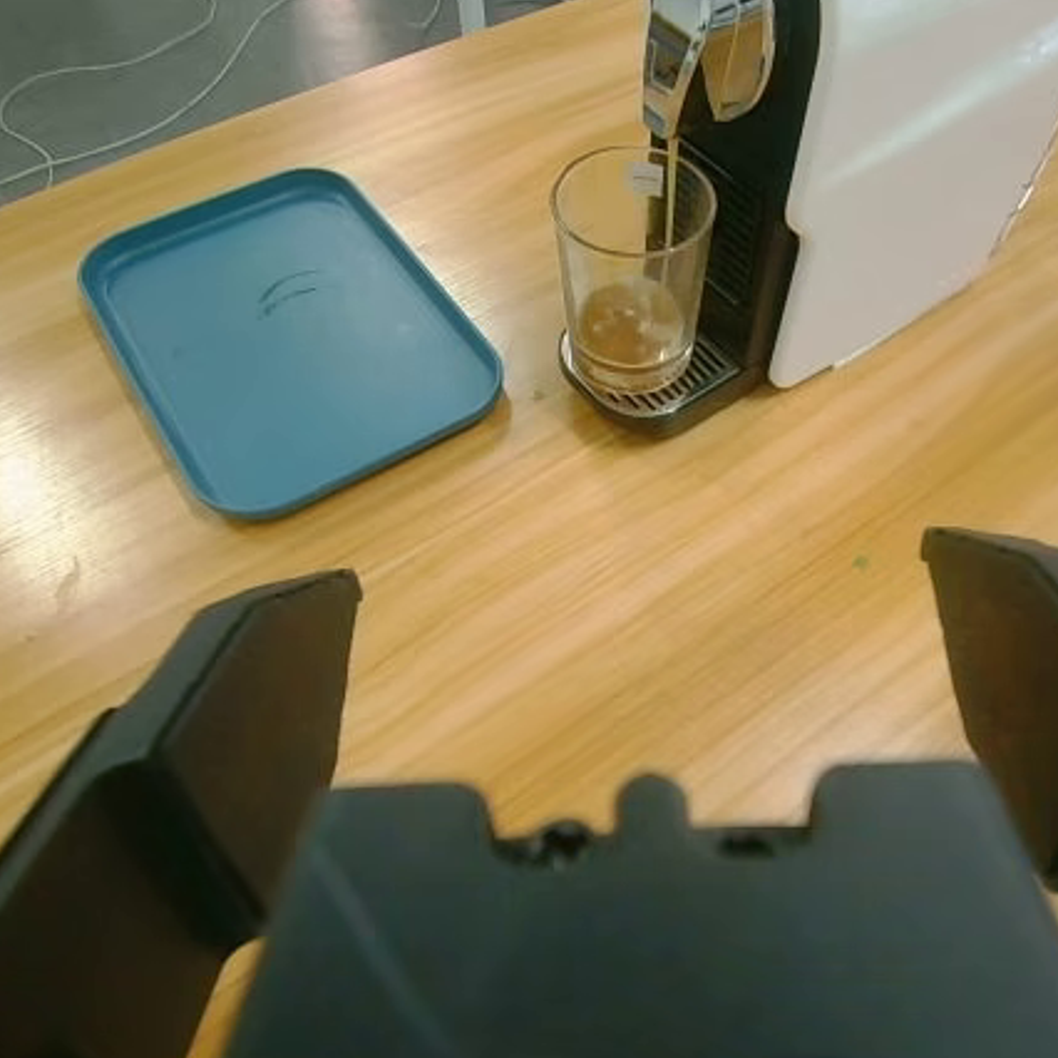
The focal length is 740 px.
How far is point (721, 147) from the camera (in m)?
0.310
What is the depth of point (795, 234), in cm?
32.4
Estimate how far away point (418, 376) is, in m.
0.408
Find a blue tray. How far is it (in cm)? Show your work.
Pixel: (296, 353)
Edge pixels: (144, 403), (420, 266)
Span in the image = sqrt((420 - 144)**2 + (403 - 266)**2) = 308 px
Physical span ~ 17.1 cm
Distance from the camera = focal length * physical span / span in the image = 740 * 17.1 / 308 = 41.1 cm
